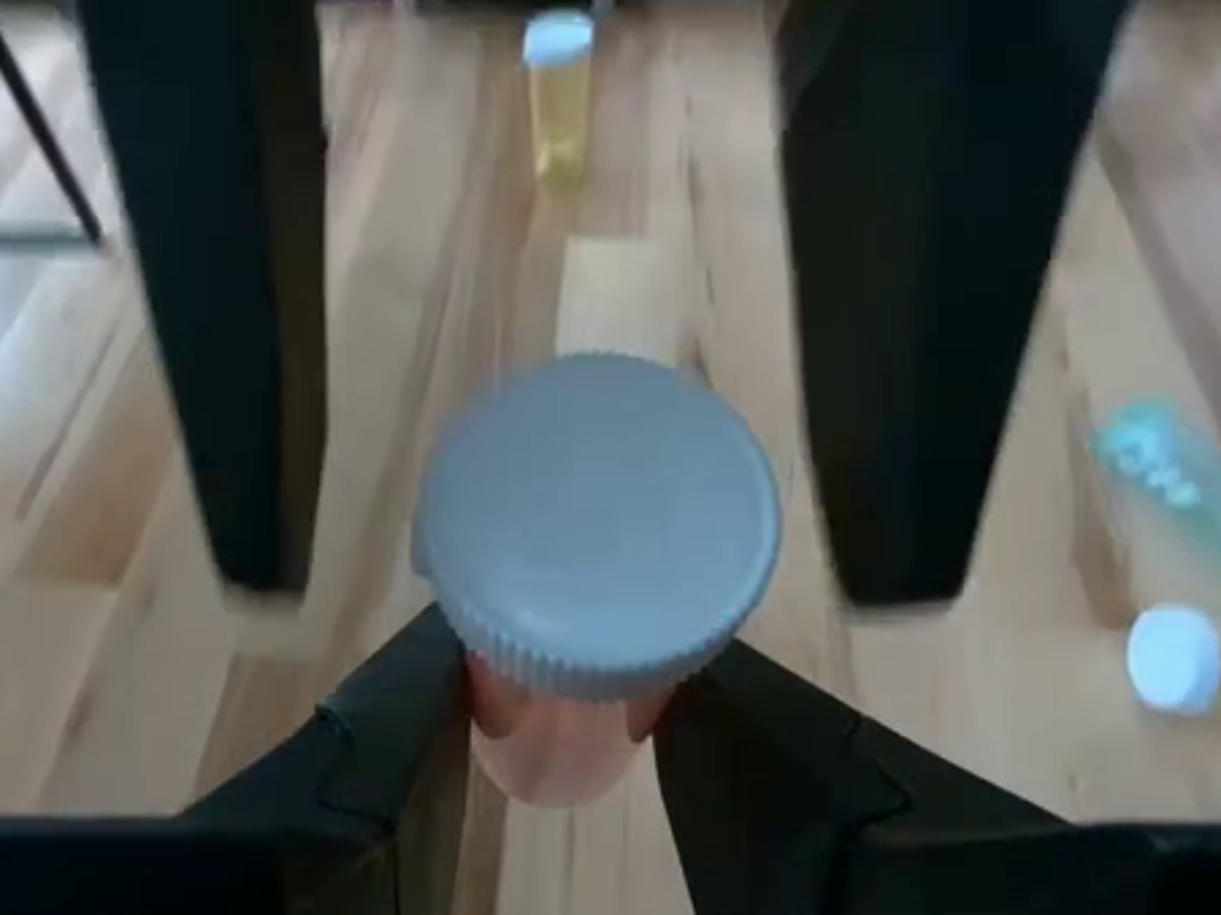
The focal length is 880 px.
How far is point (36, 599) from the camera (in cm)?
28.1
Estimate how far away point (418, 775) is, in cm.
6.4
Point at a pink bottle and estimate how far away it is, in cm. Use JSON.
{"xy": [599, 523], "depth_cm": 6.8}
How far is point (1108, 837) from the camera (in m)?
0.039
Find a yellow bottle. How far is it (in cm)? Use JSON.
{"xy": [569, 55], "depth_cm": 33.4}
